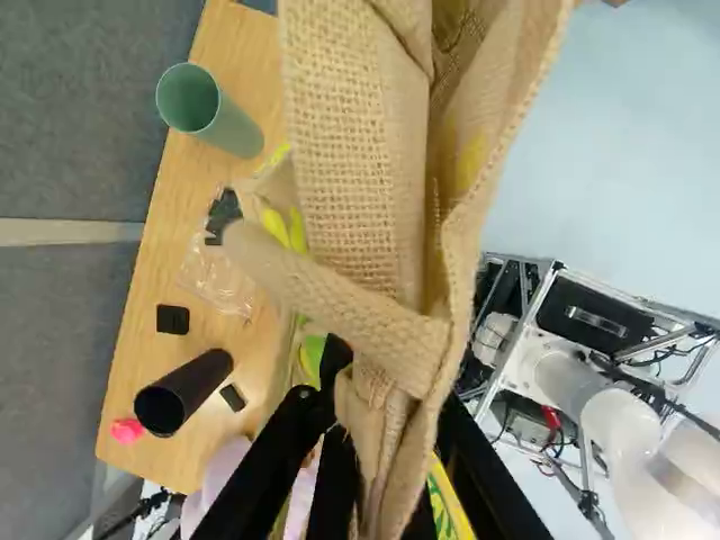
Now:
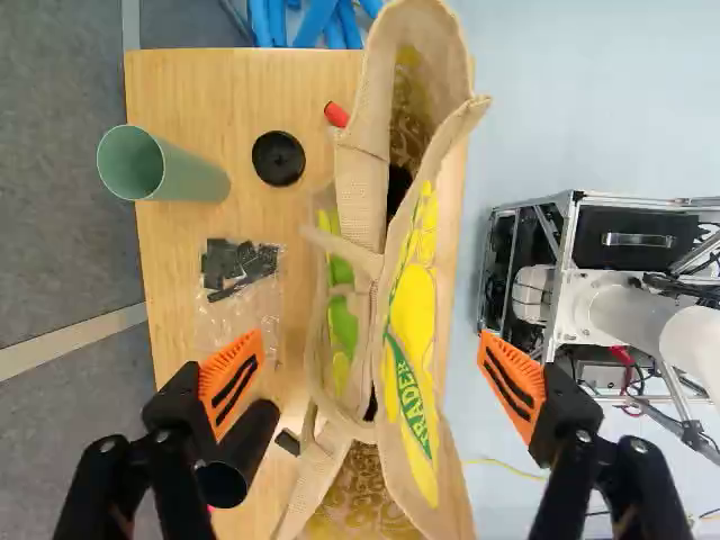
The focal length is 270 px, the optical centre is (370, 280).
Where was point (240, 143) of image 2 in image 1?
[285, 115]
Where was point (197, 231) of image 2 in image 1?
[217, 176]
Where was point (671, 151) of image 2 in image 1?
[653, 257]
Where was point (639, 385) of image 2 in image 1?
[558, 448]
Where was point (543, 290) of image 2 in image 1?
[503, 338]
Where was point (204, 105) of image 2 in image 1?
[265, 70]
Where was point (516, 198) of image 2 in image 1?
[508, 250]
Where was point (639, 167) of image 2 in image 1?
[622, 261]
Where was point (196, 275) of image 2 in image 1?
[202, 216]
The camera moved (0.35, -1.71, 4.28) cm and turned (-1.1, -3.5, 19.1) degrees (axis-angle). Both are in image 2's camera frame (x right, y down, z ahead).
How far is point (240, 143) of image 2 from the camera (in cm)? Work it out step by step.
Match in image 1: (285, 115)
Lens distortion: small
Without the rotation = (285, 115) rotated by (1.1, 3.5, -19.1) degrees = (253, 146)
Parallax in x = 253 − 240 = 13 px
Pixels from centre = 253 − 370 = -117 px
Depth = (focal length × move right − pixels from centre × move ahead) / parallax = (270 × 0.35 − (-117) × 4.28) / 13 = (94.5 − (-500.76)) / 13 = 595.26 / 13 = 45.8 cm
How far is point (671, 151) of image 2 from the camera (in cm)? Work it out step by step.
Match in image 1: (653, 257)
Lens distortion: too large to triangulate
Depth by eye ≈ 106.6 cm
